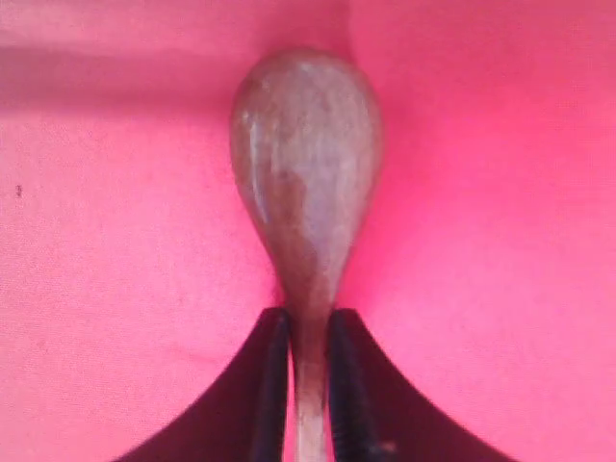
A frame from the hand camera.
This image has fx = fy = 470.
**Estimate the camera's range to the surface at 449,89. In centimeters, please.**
roughly 12.9 cm

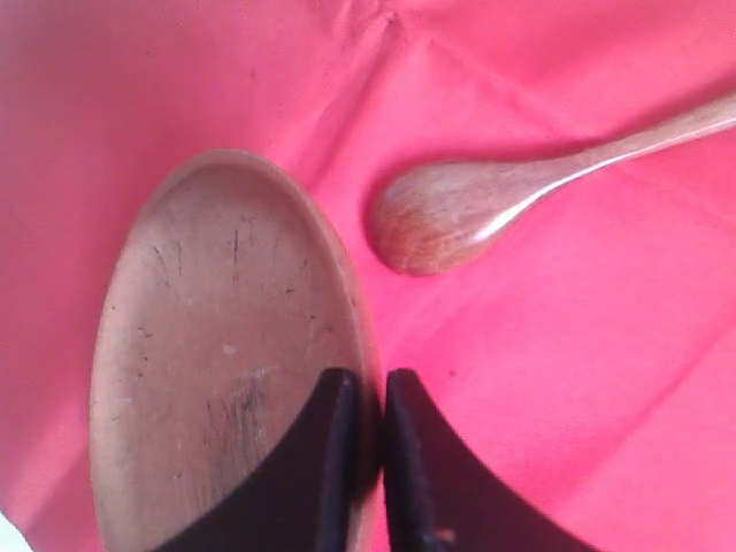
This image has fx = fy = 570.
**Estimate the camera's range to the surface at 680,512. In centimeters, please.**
roughly 17.1 cm

